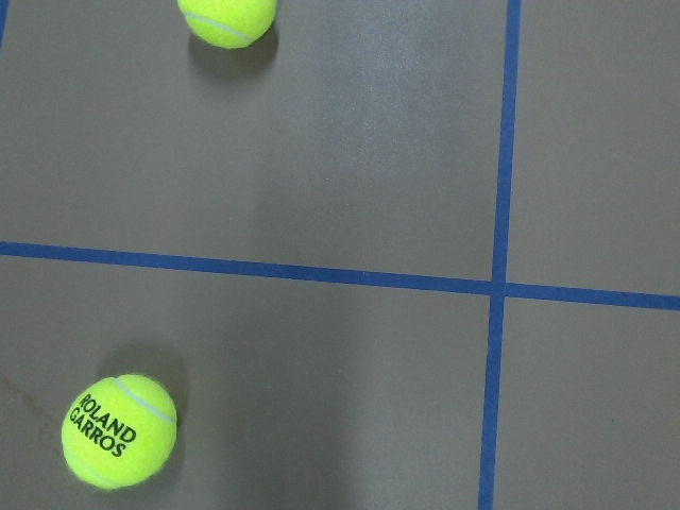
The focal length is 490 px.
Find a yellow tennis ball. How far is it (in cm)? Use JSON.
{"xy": [119, 427], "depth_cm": 29.1}
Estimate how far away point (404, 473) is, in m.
0.341
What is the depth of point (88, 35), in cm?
38.3
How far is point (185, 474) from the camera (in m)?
0.348
